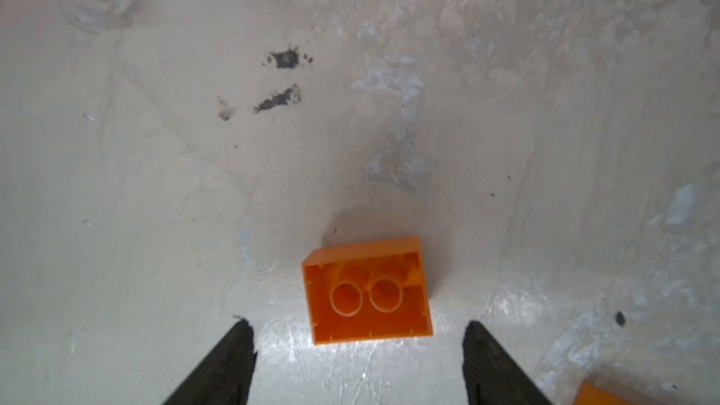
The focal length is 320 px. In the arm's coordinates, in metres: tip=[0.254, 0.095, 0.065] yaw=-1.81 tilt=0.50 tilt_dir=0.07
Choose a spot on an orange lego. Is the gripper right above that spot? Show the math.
Orange lego: pixel (365, 281)
Where the gripper would land: (372, 305)
Gap right in the image ≈ -0.004 m
Gap up in the image ≈ 0.008 m
Image right, in the arm's axes = (cos(yaw), sin(yaw)) = (cos(-1.81), sin(-1.81)) = (-0.237, -0.972)
Image up, in the arm's axes = (-sin(yaw), cos(yaw)) = (0.972, -0.237)
Move = gap right × image right + gap up × image up = -0.004 × (-0.237, -0.972) + 0.008 × (0.972, -0.237) = (0.009, 0.002) m
Target = tip + move = (0.254, 0.095) + (0.009, 0.002) = (0.263, 0.097) m
Length of the move = √(0.009² + 0.002²) = 0.009 m
Lined up (within 0.02 m)? 0.009 < 0.02, so yes
